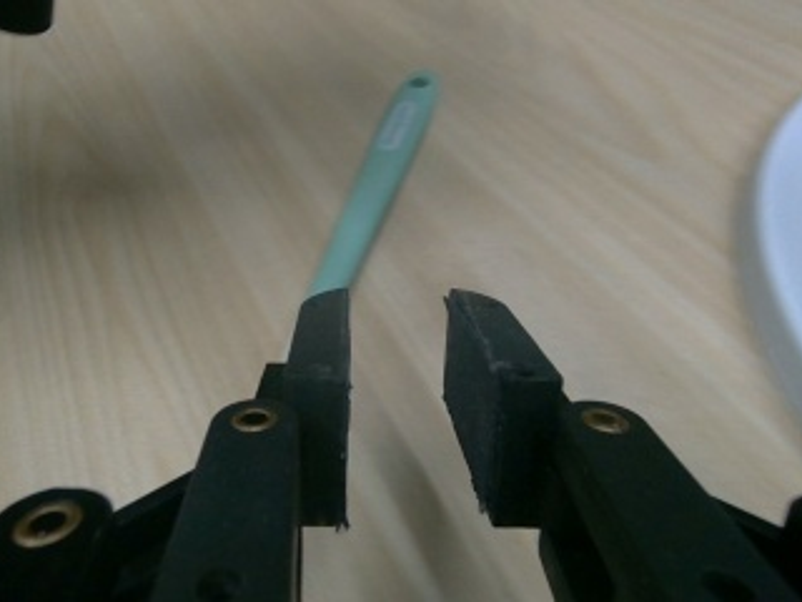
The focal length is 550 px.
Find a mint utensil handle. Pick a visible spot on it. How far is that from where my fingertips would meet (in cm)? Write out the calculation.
Where the fingertips would meet: at (395, 332), depth ≈ 11.2 cm
Mint utensil handle: at (374, 189), depth ≈ 16.5 cm
Ahead = object depth - fingertip depth = 16.5 - 11.2 = 5.3 cm
Right of the fingertips ≈ -0.2 cm
Down from the fingertips ≈ -4.0 cm
Total distance = sqrt(ahead^2 + right^2 + down^2) = sqrt(5.3^2 + (-0.2)^2 + (-4.0)^2) = 6.6 cm
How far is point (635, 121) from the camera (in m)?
0.179
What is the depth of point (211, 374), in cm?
14.4
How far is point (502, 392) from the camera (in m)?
0.073
